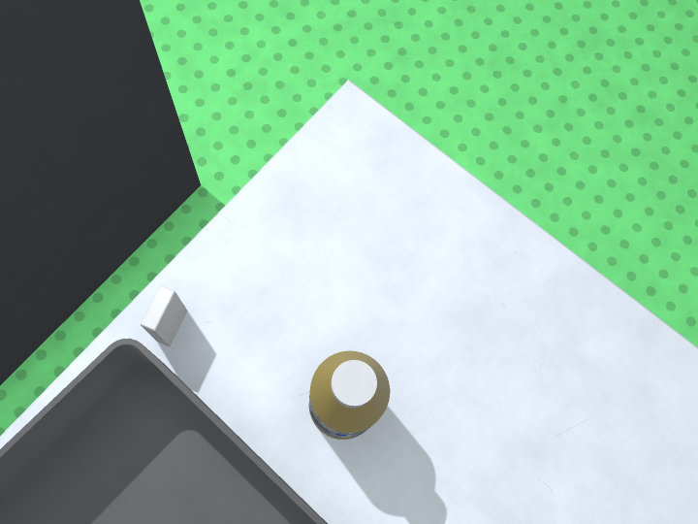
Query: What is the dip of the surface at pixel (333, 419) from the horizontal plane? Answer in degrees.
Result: 61
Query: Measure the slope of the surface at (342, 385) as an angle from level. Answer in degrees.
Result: 0
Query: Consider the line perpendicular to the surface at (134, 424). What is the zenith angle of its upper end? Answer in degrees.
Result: 0
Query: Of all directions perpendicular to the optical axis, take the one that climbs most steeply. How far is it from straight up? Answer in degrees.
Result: 72
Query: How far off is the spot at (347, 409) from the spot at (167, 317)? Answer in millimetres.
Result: 169
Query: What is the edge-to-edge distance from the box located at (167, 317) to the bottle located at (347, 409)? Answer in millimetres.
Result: 124
